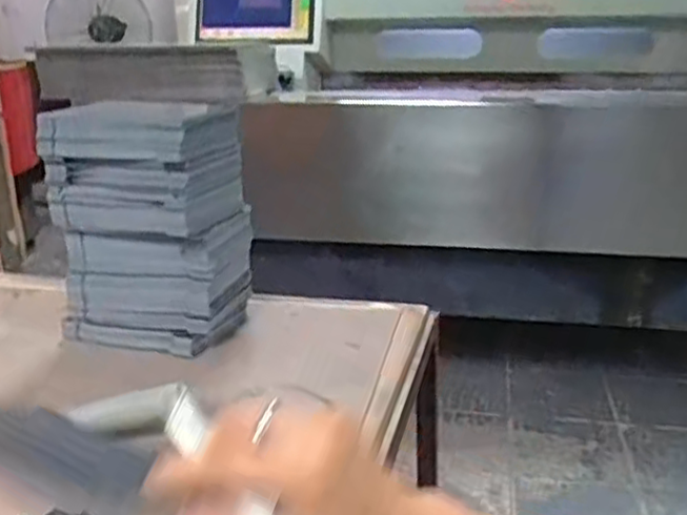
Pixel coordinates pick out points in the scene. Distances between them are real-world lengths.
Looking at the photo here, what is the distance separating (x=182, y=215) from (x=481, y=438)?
136.8 centimetres

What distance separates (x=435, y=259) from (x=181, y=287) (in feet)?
3.681

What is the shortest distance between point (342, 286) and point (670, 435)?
920 millimetres

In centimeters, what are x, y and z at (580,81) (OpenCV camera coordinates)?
(55.7, -41.4, 174.8)

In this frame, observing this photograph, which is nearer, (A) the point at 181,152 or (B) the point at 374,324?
(A) the point at 181,152

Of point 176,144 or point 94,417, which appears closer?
point 94,417

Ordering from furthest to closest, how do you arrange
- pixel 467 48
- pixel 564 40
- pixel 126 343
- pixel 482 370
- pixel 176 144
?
1. pixel 482 370
2. pixel 467 48
3. pixel 564 40
4. pixel 126 343
5. pixel 176 144

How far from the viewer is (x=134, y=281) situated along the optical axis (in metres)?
0.790

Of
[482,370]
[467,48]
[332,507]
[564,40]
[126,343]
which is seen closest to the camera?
[332,507]

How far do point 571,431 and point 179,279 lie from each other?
4.573 ft

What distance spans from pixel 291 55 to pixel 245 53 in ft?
0.518

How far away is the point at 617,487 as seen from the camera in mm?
1709

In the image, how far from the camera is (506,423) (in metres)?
1.935

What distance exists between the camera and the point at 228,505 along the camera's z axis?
0.346 meters

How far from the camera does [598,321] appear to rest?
178.6 cm

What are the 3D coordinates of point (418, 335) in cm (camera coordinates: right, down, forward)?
(8.3, 8.7, 83.1)

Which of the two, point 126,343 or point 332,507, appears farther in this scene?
point 126,343

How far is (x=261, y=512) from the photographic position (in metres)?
0.341

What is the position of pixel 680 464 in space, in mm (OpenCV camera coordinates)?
(787, 483, 1731)

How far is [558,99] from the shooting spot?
151.8cm

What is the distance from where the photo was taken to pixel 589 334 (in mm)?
1835

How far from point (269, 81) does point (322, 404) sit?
1.782 m

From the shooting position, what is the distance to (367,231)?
2.030 meters
